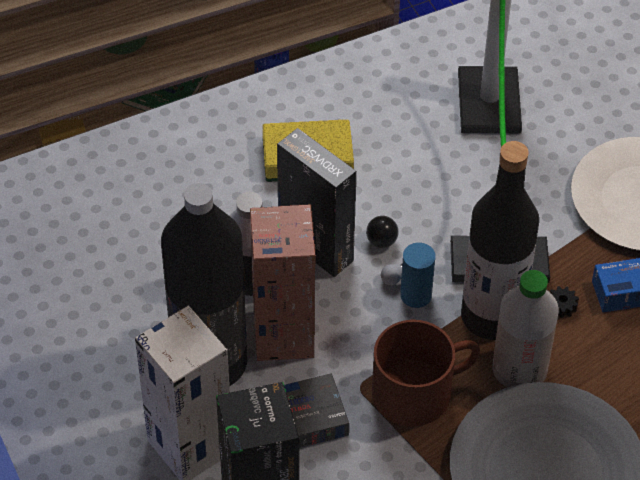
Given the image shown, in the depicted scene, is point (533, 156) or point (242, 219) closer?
point (242, 219)

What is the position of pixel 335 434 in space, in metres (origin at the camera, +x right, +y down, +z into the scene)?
(0.018, 0.221, 2.178)

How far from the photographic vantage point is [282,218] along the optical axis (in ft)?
6.971

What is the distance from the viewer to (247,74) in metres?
3.686

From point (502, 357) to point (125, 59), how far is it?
59.25 inches

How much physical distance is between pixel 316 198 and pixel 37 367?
1.253 ft

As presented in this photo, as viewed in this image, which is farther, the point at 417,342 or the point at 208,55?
the point at 208,55

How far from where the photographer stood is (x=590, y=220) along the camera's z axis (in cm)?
236.1

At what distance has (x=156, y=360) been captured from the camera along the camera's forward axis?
1999 mm

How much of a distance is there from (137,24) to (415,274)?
126.6cm

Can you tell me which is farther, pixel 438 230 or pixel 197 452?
pixel 438 230

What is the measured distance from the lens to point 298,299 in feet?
7.077

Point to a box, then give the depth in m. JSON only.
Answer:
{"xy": [317, 410], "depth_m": 2.177}

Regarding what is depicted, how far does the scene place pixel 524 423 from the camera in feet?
7.192

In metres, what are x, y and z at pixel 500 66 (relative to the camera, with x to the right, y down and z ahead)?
(0.219, -0.211, 2.328)

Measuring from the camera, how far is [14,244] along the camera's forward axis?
7.719ft

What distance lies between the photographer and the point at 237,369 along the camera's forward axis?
2216mm

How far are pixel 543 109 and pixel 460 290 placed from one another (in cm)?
31.5
